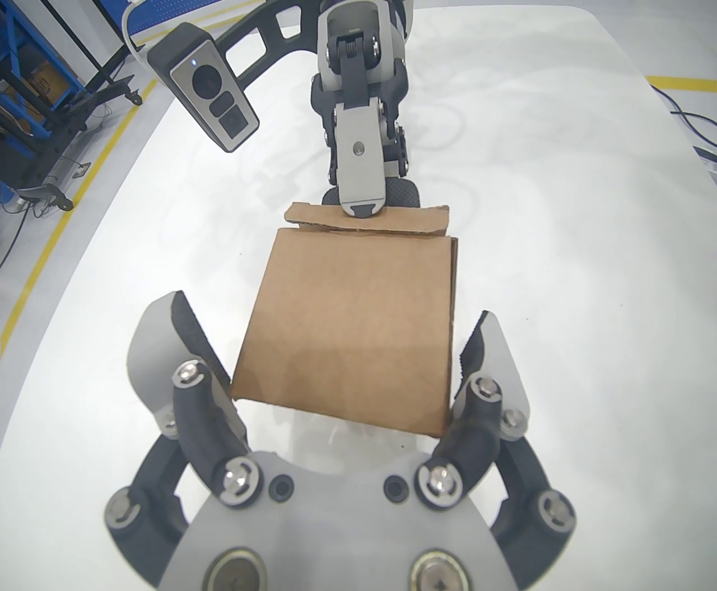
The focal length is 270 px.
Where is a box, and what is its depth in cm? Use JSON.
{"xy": [349, 333], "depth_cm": 10.3}
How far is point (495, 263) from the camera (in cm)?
19.2
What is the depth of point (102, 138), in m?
1.729
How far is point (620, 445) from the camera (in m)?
0.135
